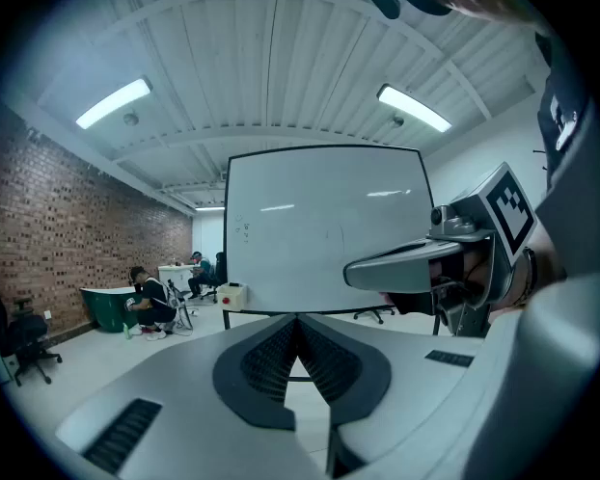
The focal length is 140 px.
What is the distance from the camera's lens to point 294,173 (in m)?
0.734

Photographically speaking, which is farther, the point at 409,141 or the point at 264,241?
the point at 409,141

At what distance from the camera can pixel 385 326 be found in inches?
68.53

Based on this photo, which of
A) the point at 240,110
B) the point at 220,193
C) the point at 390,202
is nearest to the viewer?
the point at 390,202

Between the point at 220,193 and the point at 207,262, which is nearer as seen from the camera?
the point at 207,262

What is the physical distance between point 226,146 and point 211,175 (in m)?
1.044

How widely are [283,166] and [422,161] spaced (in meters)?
0.874

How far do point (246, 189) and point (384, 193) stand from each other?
746mm

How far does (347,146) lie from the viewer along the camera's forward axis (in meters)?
0.727

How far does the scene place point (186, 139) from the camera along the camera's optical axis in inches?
61.76

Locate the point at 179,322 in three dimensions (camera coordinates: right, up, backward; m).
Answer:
(-1.985, -1.373, -1.810)

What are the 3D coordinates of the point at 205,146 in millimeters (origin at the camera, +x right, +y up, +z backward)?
(-1659, 1645, -2041)

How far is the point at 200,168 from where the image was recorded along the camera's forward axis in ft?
8.552

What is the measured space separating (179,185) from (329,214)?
399.2cm

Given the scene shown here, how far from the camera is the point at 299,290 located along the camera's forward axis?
68.7 cm

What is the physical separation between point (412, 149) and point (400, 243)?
0.626 metres

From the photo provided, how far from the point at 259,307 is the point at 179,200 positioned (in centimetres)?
447.9

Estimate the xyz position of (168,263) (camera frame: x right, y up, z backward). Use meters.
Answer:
(-3.561, -0.647, -3.120)

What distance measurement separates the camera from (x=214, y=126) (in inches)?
65.22

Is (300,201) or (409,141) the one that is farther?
(409,141)

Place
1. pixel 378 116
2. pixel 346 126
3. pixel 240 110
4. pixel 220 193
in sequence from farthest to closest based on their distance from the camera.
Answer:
1. pixel 220 193
2. pixel 346 126
3. pixel 378 116
4. pixel 240 110

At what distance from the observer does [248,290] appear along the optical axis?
70.5 cm

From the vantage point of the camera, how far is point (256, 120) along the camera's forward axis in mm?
1697
